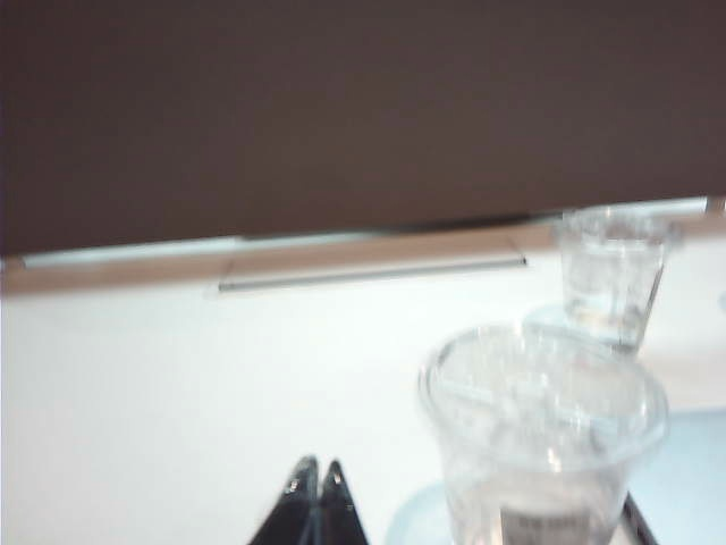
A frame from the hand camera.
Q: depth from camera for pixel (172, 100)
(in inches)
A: 25.8 inches, roughly.
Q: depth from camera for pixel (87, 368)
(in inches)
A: 19.1 inches, roughly.
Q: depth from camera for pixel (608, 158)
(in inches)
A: 27.9 inches, roughly.
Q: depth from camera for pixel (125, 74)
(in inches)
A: 25.2 inches, roughly.
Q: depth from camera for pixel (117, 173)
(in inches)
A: 27.5 inches, roughly.
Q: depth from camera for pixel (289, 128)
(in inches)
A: 26.6 inches, roughly.
